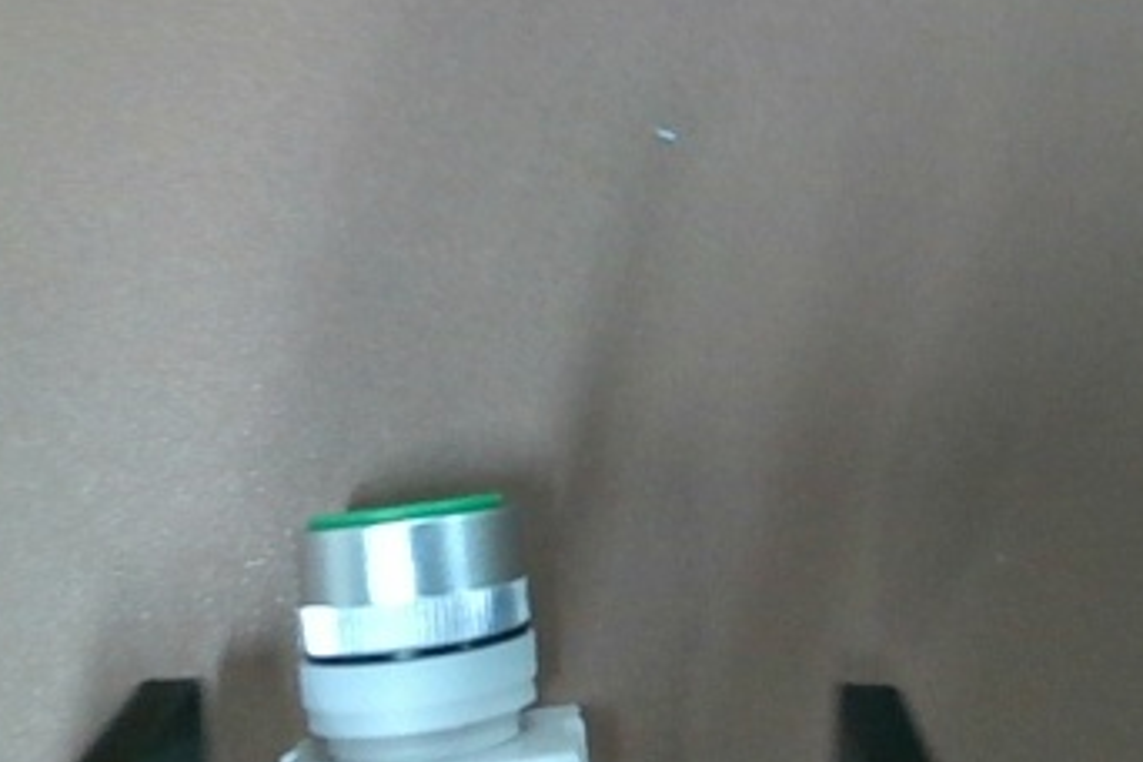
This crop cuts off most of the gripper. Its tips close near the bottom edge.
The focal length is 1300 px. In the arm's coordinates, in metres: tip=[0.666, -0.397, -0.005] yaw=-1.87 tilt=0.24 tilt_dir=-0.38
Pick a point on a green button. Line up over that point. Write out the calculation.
Green button: at (412, 670)
Spot straight below the gripper: (520, 731)
Offset right in the image: about -0.011 m
Offset up in the image: about 0.011 m
Image right, in the arm's axes = (cos(yaw), sin(yaw)) = (cos(-1.87), sin(-1.87)) = (-0.295, -0.956)
Image up, in the arm's axes = (-sin(yaw), cos(yaw)) = (0.956, -0.295)
Move = offset right * image right + offset up * image up = -0.011 * (-0.295, -0.956) + 0.011 * (0.956, -0.295) = (0.014, 0.007) m
Goal = tip + move = (0.666, -0.397) + (0.014, 0.007) = (0.680, -0.390) m
Length of the move = sqrt(0.014^2 + 0.007^2) = 0.016 m
Lined up already (within 0.02 m)? 0.016 < 0.02, so yes
